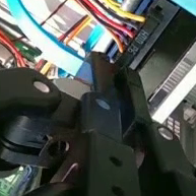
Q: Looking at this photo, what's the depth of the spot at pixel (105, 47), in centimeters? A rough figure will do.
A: 18 centimeters, roughly.
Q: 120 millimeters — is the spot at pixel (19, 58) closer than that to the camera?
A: Nope
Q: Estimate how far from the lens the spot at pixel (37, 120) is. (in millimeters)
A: Its depth is about 112 millimeters.
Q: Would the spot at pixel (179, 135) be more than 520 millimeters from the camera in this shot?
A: Nope
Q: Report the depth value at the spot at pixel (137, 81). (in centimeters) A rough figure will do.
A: Roughly 15 centimeters from the viewpoint.
